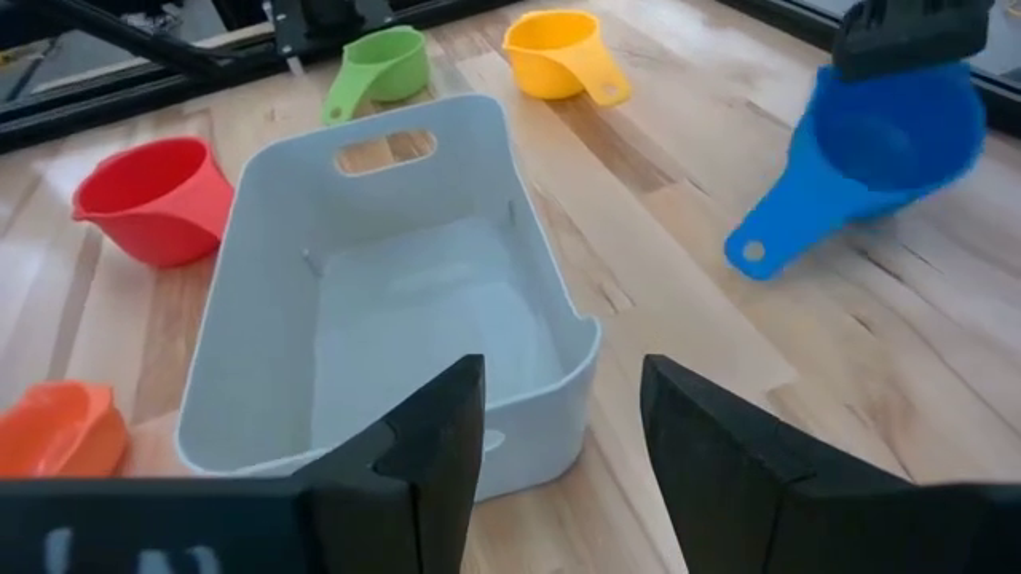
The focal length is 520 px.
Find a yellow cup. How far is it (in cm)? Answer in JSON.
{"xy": [562, 61], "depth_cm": 38.1}
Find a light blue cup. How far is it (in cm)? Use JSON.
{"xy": [887, 136], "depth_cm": 27.6}
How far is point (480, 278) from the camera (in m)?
0.300
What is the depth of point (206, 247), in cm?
34.3
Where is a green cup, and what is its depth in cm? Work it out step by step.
Position in the image: (385, 64)
Edge pixels: (331, 88), (424, 52)
Size in the image = sqrt((424 - 331)^2 + (88 - 52)^2) = 100 px
True size ≈ 8.7 cm
Depth = focal length * true size / size in the image = 520 * 8.7 / 100 = 45.2 cm
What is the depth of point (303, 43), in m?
0.536
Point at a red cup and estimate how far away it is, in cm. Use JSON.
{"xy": [157, 217], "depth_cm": 31.1}
